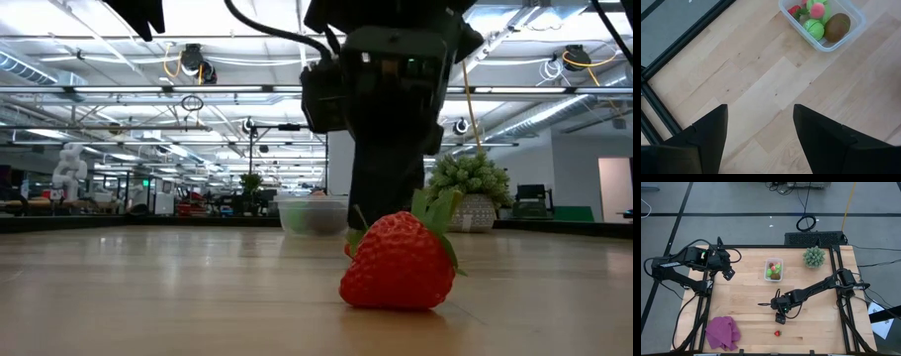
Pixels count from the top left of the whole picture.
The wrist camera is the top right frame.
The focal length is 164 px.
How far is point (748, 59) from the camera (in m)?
0.415
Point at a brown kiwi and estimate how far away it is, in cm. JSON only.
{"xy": [837, 26], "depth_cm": 35.2}
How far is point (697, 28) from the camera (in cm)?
43.3
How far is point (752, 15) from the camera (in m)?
0.437
